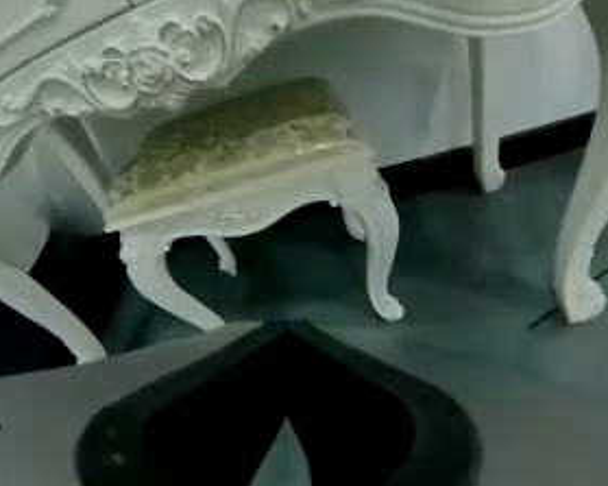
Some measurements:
depth at the point at <321, 188> ... 39.7 centimeters.
the point at <384, 90> distance from viewpoint ... 65.6 centimeters.
dist the point at <86, 99> to the point at <585, 186> ... 57.6 centimeters.
greater camera distance (the point at <125, 212>, the point at <550, 184>) ... The point at <550, 184>.
the point at <585, 186> z distance from camera ... 35.7 centimeters.
